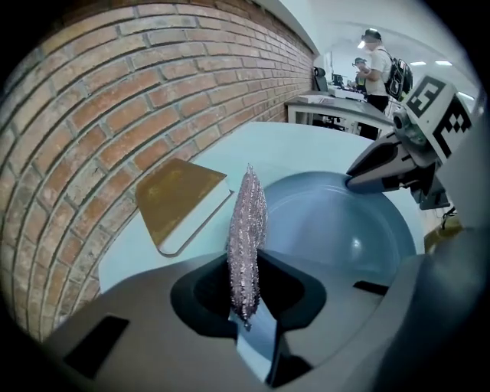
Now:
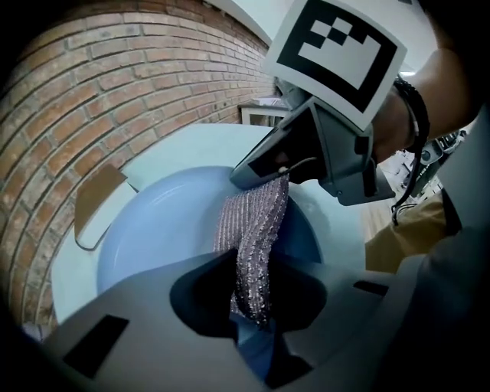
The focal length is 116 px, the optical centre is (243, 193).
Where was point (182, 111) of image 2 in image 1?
[241, 108]
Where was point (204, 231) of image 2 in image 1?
[331, 234]
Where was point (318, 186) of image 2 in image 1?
[396, 196]
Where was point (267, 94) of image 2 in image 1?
[306, 90]
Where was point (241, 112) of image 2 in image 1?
[287, 109]
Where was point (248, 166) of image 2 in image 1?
[380, 180]
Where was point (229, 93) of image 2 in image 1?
[277, 91]
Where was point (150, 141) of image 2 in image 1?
[214, 137]
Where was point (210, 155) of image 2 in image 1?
[297, 157]
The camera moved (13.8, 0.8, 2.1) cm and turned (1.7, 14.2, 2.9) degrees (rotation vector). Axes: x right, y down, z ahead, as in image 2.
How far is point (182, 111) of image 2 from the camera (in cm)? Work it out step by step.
In image 1: (241, 108)
Lens distortion: too large to triangulate
Depth ≈ 42.9 cm
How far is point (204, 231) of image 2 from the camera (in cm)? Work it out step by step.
In image 1: (331, 234)
Lens distortion: too large to triangulate
Depth ≈ 13.7 cm
